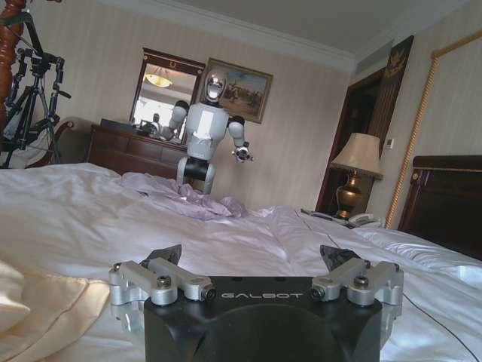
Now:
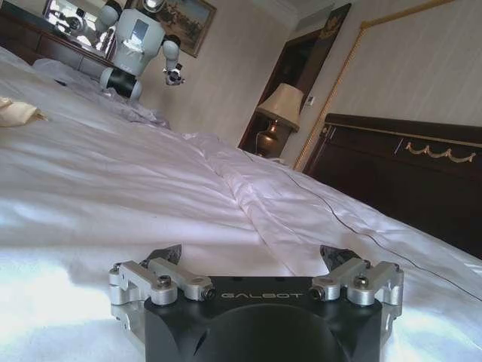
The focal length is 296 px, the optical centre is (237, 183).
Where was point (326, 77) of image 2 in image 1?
[402, 116]
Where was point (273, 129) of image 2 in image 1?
[353, 182]
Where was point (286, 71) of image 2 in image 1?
[354, 115]
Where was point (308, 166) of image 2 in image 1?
[404, 219]
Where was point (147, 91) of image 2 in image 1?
[220, 165]
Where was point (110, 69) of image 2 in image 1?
[185, 159]
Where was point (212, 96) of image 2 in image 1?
[282, 155]
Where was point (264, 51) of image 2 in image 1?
[327, 101]
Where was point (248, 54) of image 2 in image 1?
[311, 108]
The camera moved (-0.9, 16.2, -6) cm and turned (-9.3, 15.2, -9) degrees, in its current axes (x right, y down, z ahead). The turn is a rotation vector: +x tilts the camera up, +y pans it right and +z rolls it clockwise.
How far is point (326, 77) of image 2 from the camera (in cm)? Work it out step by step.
Same point in image 1: (402, 116)
Lens distortion: small
Without the rotation = (402, 116) rotated by (9.3, -15.2, 9) degrees = (326, 93)
Parallax in y = 93 - 77 = 16 px
Pixels from centre = 93 - 183 = -90 px
Depth = (focal length × move down - pixels from centre × move ahead) / parallax = (296 × 16.2 - (-90) × (-6)) / 16 = (4795.2 - 540) / 16 = 4255.2 / 16 = 265.9 cm
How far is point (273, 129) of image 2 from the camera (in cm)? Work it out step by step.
Same point in image 1: (353, 182)
Lens distortion: small
Without the rotation = (353, 182) rotated by (9.3, -15.2, 9) degrees = (272, 146)
Parallax in y = 146 - 129 = 17 px
Pixels from centre = 146 - 183 = -37 px
Depth = (focal length × move down - pixels from centre × move ahead) / parallax = (296 × 16.2 - (-37) × (-6)) / 17 = (4795.2 - 222) / 17 = 4573.2 / 17 = 269.0 cm
